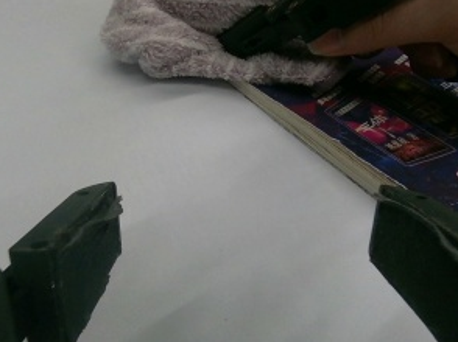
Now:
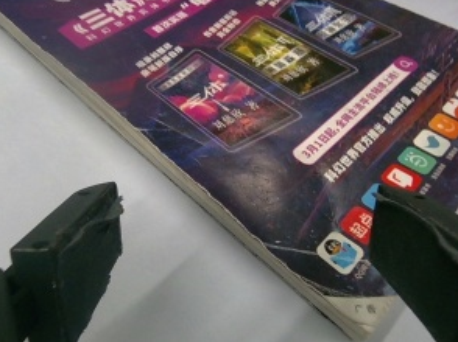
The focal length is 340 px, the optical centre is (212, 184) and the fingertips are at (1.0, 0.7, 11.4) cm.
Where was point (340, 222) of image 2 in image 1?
out of view
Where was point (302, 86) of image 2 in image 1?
[450, 128]
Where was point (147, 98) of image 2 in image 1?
[329, 120]
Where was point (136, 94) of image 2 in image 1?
[319, 116]
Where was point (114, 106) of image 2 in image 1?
[309, 122]
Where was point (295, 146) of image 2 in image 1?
[457, 170]
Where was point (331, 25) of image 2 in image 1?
out of view
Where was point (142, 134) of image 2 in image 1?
[337, 143]
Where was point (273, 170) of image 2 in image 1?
[445, 184]
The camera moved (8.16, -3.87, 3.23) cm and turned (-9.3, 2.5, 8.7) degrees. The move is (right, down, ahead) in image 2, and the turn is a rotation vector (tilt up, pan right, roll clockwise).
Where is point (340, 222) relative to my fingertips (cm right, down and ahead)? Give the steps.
Same point in image 1: out of view, so can't triangulate
Depth ≈ 12.5 cm
Right of the camera = (x - centre x) * depth / focal length = (340 - 212) * 12.5 / 340 = 4.7 cm
Down from the camera = (y - centre y) * depth / focal length = (222 - 184) * 12.5 / 340 = 1.4 cm
From the fingertips = (right, down, depth) - fingertips = (4.7, 1.4, 12.5) - (1.0, 0.7, 11.4) = (3.7, 0.7, 1.1) cm
Between the fingers? maybe
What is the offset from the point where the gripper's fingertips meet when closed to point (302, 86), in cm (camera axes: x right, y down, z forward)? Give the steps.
Same point in image 1: (450, 128)
Lens distortion: small
With the camera's turn undone = (450, 128) rotated by (9.3, -2.5, -8.7) degrees = (424, 36)
Disparity in x = 424 - 302 = 122 px
Pixels from centre = 424 - 212 = 212 px
Depth = (focal length * move right - pixels from centre * move ahead) / disparity = (340 * 8.16 - 212 * 3.23) / 122 = (2774.4 - 684.76) / 122 = 2089.64 / 122 = 17.1 cm
Right of the camera = (x - centre x) * depth / focal length = (302 - 212) * 17.1 / 340 = 4.5 cm
Down from the camera = (y - centre y) * depth / focal length = (86 - 184) * 17.1 / 340 = -4.9 cm
From the fingertips = (right, down, depth) - fingertips = (4.5, -4.9, 17.1) - (1.0, 0.7, 11.4) = (3.5, -5.6, 5.7) cm
Between the fingers? no
